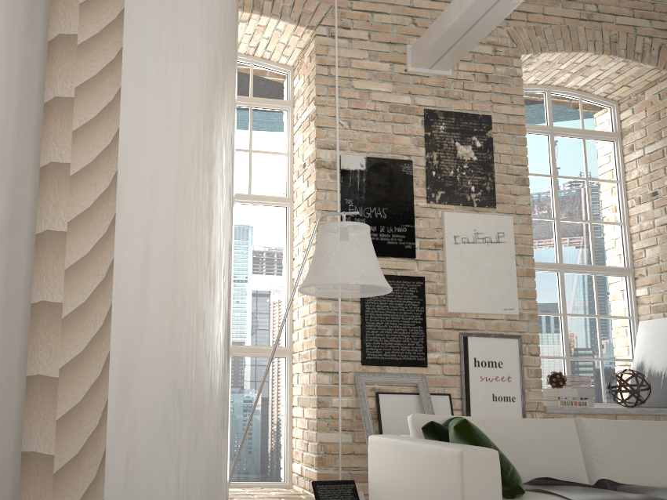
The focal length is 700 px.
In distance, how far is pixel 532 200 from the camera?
6734 mm

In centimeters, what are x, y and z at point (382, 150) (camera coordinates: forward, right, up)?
(556, 37, 78)

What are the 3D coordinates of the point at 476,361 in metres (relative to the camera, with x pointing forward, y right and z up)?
(5.44, 1.06, -0.84)

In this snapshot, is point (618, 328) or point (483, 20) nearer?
point (483, 20)

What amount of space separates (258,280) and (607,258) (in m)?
3.30

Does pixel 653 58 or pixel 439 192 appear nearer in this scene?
pixel 439 192

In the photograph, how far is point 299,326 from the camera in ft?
18.2

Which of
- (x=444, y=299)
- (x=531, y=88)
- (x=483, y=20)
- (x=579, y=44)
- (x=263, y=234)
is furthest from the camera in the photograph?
(x=531, y=88)

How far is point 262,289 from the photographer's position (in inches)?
226

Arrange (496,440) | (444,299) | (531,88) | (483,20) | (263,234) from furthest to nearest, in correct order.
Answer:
(531,88), (263,234), (444,299), (483,20), (496,440)

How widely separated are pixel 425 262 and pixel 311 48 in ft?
6.35

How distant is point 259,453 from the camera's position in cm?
547

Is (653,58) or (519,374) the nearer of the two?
(519,374)

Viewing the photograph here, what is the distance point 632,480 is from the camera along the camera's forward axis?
406 centimetres

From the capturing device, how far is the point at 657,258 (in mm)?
6595

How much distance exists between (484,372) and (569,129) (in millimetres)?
2764

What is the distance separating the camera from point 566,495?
327 cm

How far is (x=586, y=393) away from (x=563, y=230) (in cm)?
154

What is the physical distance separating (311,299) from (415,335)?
2.64 feet

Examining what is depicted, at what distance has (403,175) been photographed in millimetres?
5551

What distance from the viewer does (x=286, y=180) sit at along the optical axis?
6012mm

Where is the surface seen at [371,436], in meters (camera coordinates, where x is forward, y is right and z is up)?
(3.95, 0.20, -1.04)

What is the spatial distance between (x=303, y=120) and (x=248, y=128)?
54 cm
